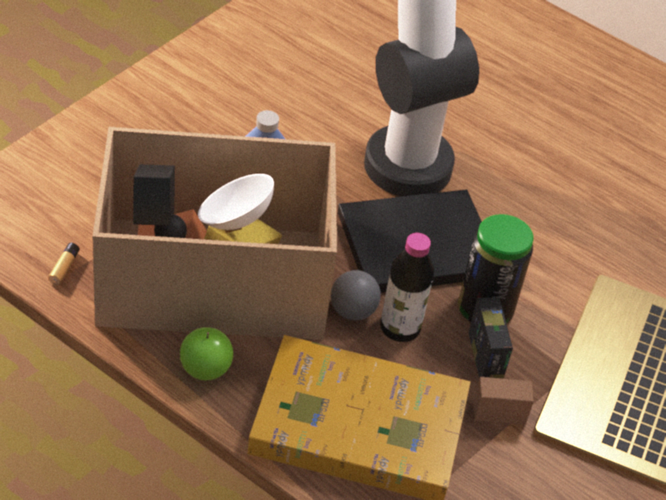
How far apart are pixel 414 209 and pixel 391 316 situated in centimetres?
23.0

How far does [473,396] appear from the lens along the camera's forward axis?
1.847 meters

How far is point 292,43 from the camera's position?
230.8 cm

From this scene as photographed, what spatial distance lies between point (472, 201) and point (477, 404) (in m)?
0.374

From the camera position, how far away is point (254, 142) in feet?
6.198

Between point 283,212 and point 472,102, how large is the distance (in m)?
0.433

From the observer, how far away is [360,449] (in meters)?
1.727

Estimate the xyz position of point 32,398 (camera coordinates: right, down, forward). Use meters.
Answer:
(-0.532, 0.264, 2.527)

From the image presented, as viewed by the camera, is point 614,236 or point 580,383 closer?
point 580,383

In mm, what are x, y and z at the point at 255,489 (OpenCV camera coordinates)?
(-132, 411, 2445)

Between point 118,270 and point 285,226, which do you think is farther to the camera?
point 285,226

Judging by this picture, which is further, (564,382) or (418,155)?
(418,155)

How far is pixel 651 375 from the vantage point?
1.886 m

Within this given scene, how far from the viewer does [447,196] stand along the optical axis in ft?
6.791

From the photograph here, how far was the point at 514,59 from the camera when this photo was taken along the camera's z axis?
7.677ft

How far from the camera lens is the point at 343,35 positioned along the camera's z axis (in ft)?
7.666

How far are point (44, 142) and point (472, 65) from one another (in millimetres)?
635

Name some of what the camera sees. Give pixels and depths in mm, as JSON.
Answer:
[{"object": "jar", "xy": [497, 264], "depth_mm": 1833}, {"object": "box", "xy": [407, 215], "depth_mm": 2034}]
